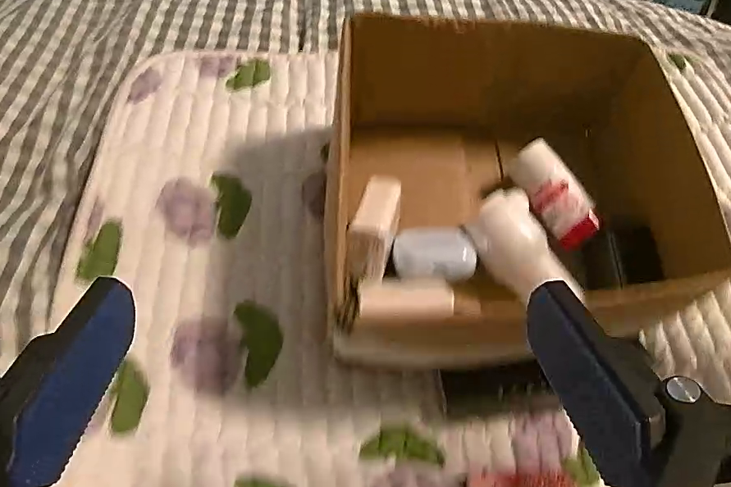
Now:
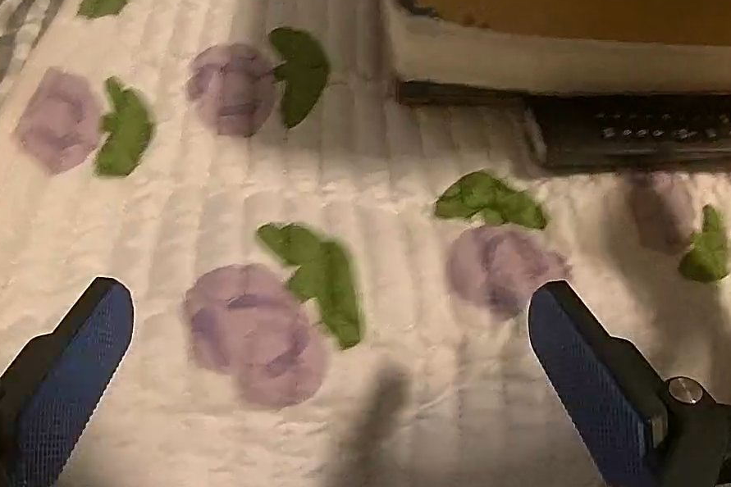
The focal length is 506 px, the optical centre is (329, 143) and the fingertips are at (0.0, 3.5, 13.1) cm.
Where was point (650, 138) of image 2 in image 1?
[533, 393]
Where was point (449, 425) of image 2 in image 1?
out of view
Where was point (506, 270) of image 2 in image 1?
out of view
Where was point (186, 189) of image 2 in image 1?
[177, 442]
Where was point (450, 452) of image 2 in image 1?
out of view
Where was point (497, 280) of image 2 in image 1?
out of view
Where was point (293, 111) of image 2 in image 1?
[254, 374]
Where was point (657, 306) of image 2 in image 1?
out of view
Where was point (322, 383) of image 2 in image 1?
out of view
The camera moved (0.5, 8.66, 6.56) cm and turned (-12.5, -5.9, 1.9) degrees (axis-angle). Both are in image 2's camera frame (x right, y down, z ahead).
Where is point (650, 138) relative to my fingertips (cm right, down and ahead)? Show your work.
Same point in image 1: (533, 393)
Lens distortion: too large to triangulate
Estimated depth ~ 19.6 cm
Right of the camera ~ 14.5 cm
Down from the camera ~ -0.2 cm
From the fingertips = (right, down, depth) - fingertips = (14.5, -0.2, 19.6) - (0.0, 3.5, 13.1) = (14.5, -3.7, 6.5) cm
If I closed now, would that point be between the fingertips? no
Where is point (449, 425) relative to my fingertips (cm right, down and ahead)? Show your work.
Same point in image 1: out of view, so can't triangulate
Estimated depth ~ 14.0 cm
Right of the camera ~ 3.8 cm
Down from the camera ~ 9.0 cm
From the fingertips = (right, down, depth) - fingertips = (3.8, 9.0, 14.0) - (0.0, 3.5, 13.1) = (3.8, 5.5, 0.9) cm
If I closed now, would that point be between the fingertips? no
